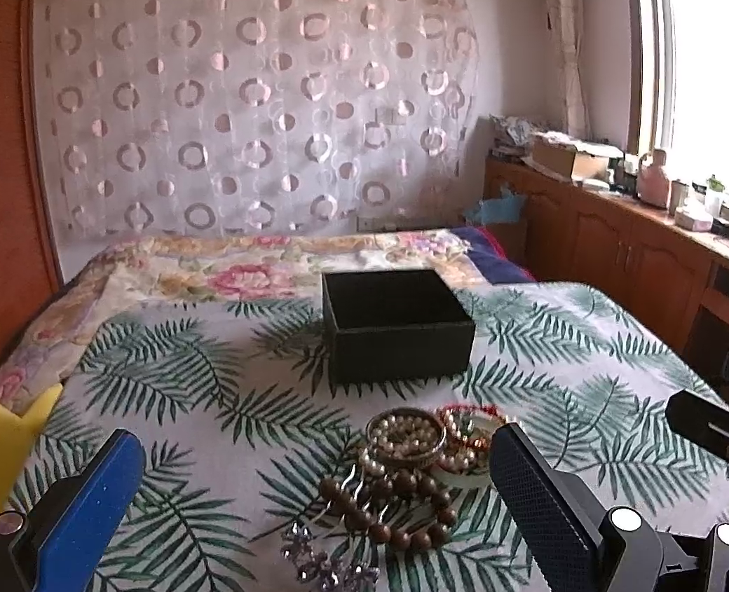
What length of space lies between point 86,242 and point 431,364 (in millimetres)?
2235

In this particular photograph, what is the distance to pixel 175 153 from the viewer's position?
192.4 centimetres

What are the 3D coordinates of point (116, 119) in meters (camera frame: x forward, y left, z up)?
(1.761, 1.212, 0.901)

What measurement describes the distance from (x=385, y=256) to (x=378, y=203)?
923 mm

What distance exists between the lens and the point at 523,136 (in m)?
2.084

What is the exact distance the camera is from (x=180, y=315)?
0.477 metres

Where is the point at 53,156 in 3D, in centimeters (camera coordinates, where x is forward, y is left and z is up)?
(172.4, 158.5, 75.0)

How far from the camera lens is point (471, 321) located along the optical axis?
37.3cm

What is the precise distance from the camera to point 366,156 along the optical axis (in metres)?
2.182

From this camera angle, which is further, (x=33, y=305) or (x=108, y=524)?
(x=33, y=305)

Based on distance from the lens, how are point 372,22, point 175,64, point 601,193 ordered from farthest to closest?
point 372,22 → point 175,64 → point 601,193

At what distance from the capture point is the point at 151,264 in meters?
1.253

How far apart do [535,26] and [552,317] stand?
2393 mm

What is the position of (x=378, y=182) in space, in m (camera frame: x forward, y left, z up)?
(2.253, -0.080, 0.605)

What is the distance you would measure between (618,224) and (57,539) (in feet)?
5.833

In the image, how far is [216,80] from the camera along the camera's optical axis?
1830 millimetres

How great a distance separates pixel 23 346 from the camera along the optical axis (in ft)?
2.440

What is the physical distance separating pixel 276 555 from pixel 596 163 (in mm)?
1995

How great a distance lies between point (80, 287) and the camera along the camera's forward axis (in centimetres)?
108.3

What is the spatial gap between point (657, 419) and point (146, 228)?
7.428 ft

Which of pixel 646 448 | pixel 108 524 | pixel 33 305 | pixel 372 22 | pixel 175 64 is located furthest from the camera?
pixel 372 22

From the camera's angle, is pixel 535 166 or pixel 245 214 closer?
pixel 535 166

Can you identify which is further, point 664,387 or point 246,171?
point 246,171
